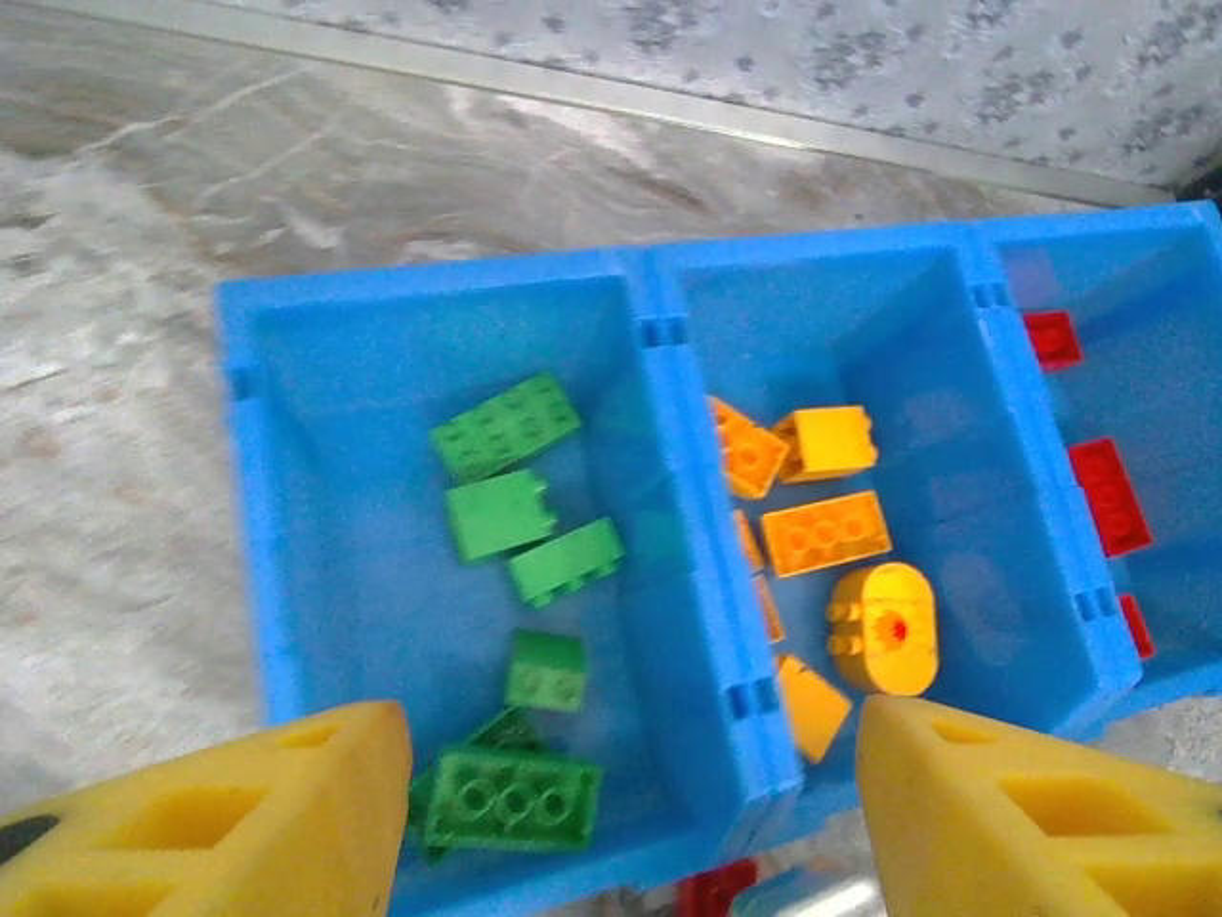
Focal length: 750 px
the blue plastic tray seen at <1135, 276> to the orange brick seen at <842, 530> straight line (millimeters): 217
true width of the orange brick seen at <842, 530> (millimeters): 31
